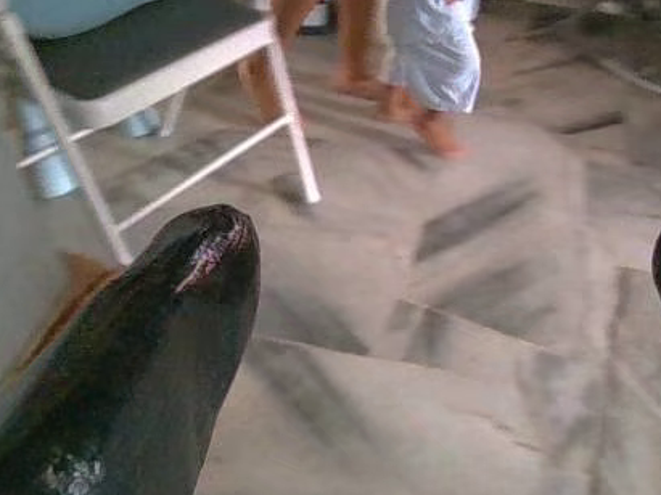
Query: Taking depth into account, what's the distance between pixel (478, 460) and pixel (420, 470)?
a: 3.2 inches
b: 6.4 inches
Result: a
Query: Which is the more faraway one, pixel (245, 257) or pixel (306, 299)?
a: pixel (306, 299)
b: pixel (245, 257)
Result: a
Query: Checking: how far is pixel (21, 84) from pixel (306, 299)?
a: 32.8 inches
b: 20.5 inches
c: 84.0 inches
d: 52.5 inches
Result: b
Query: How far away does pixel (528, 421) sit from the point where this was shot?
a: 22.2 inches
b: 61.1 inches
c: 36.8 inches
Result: c
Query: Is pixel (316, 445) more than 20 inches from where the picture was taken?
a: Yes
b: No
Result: a
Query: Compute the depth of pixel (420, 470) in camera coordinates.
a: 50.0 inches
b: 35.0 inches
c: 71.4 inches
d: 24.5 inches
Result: b
